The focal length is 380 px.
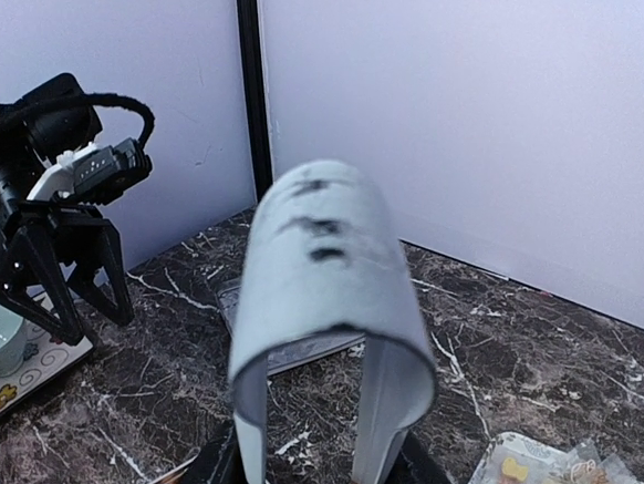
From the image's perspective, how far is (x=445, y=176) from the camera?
56.7cm

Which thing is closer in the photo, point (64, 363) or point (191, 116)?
point (64, 363)

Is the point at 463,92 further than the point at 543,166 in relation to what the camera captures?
Yes

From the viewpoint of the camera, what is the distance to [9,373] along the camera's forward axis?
0.35m

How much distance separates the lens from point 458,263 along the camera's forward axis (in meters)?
0.57

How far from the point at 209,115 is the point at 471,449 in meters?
0.69

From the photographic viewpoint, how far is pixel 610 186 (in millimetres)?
403

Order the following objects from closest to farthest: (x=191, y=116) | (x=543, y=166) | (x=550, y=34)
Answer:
(x=550, y=34) → (x=543, y=166) → (x=191, y=116)

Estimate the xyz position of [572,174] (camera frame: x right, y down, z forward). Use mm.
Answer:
(342, -92, 434)

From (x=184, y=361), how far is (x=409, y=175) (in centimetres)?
44.3

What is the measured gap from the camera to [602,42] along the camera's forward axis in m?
0.34

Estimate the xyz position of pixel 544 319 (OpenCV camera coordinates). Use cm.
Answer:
(30.3, 10.4, 44.6)

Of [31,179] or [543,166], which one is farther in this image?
[543,166]

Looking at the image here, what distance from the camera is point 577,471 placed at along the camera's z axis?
0.805 ft

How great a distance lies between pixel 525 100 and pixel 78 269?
549 mm

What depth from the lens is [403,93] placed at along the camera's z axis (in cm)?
55.4

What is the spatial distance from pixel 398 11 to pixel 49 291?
1.844 feet

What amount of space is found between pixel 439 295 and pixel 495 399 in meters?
0.18

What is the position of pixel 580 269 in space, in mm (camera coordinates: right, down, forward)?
(383, 40, 472)

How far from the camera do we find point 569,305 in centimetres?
46.8

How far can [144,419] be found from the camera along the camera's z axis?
340 millimetres

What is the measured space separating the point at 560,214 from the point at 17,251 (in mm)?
607

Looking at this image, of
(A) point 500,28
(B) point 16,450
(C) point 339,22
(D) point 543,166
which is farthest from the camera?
(C) point 339,22
